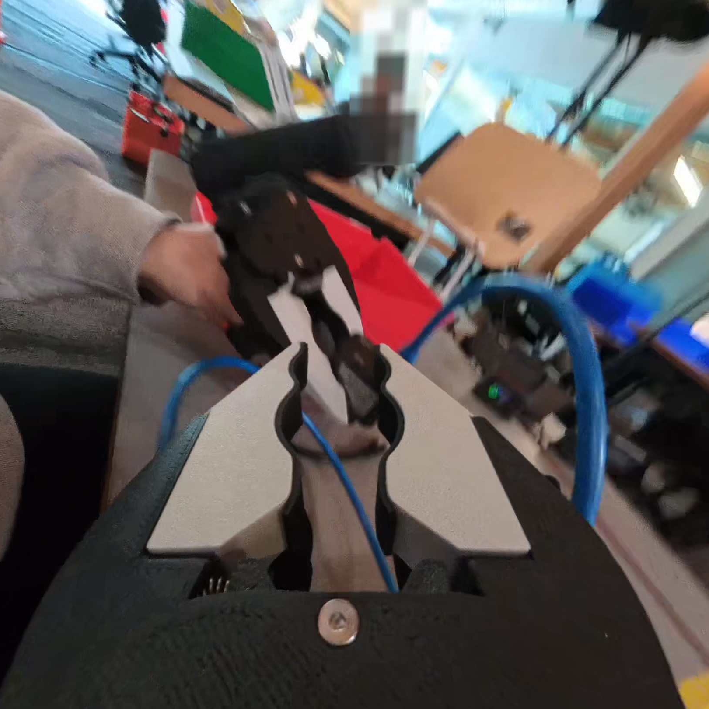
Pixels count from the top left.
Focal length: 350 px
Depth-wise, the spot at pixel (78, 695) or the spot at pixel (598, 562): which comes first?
Should be the spot at pixel (78, 695).

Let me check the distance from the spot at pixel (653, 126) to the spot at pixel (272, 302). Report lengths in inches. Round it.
That's roughly 135 inches.

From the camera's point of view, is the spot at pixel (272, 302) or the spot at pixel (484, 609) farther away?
The spot at pixel (272, 302).

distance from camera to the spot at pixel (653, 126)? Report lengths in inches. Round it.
Roughly 100 inches.

